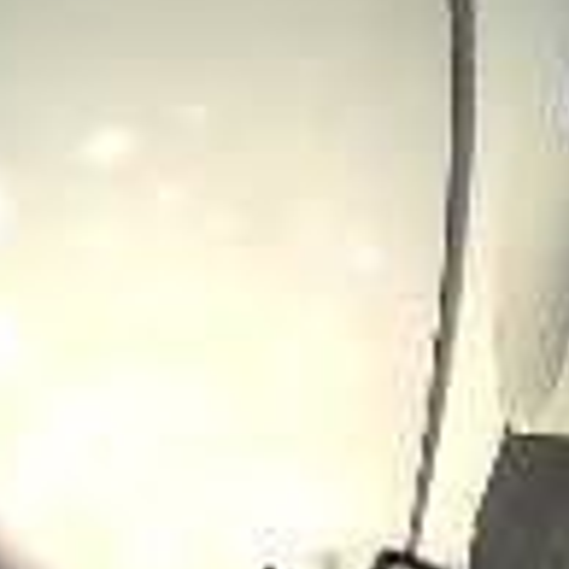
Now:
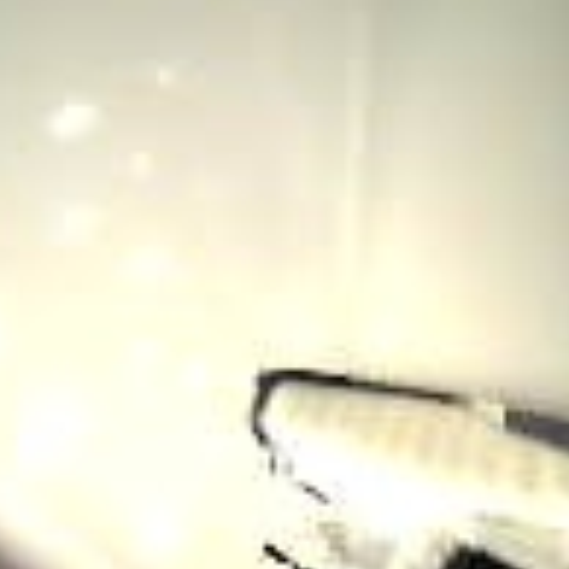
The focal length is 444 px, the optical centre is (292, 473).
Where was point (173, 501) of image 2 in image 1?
[183, 520]
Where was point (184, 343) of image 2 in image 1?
[222, 378]
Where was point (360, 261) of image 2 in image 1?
[384, 325]
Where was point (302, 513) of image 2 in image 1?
[303, 540]
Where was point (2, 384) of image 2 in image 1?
[41, 394]
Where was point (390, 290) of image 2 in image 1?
[405, 351]
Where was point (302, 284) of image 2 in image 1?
[333, 339]
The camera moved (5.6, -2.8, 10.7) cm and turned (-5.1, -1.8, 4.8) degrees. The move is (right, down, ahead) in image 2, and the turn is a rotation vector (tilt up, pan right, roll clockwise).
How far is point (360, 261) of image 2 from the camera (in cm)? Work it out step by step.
Same point in image 1: (384, 325)
Lens distortion: too large to triangulate
Estimated depth ≈ 55.1 cm
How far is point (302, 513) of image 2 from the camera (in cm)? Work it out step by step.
Same point in image 1: (303, 540)
Lens distortion: small
Corrected for the turn = (303, 540) rotated by (5.1, 1.8, -4.8) degrees = (321, 498)
Parallax in x = 321 − 302 = 19 px
Pixels from centre = 321 − 292 = 29 px
Depth = (focal length × move right − pixels from centre × move ahead) / parallax = (444 × 5.6 − 29 × 10.7) / 19 = (2486.4 − 310.3) / 19 = 2176.1 / 19 = 114.5 cm
